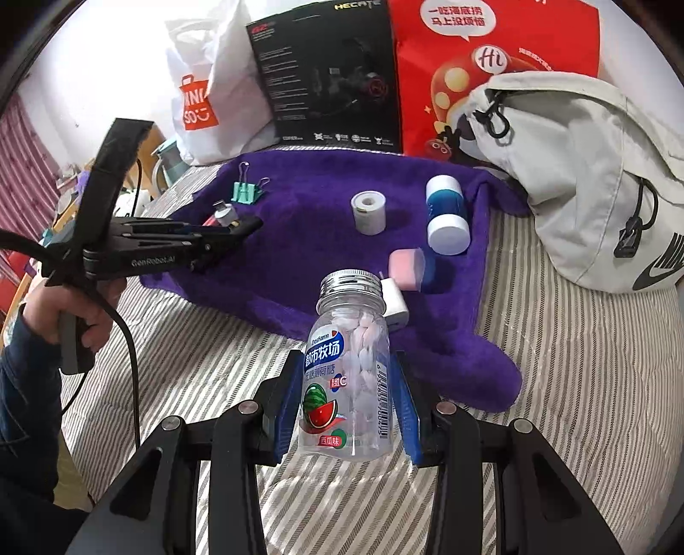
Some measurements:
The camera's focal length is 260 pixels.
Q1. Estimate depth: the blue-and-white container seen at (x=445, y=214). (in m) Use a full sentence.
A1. The distance between the lens and the blue-and-white container seen at (x=445, y=214) is 0.196 m.

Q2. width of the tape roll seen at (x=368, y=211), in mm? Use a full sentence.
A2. The breadth of the tape roll seen at (x=368, y=211) is about 29 mm.

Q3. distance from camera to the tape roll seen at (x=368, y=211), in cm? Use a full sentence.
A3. The depth of the tape roll seen at (x=368, y=211) is 21.6 cm.

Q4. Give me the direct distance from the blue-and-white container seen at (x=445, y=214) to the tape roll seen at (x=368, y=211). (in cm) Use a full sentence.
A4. The actual distance between the blue-and-white container seen at (x=445, y=214) and the tape roll seen at (x=368, y=211) is close to 6.5 cm.

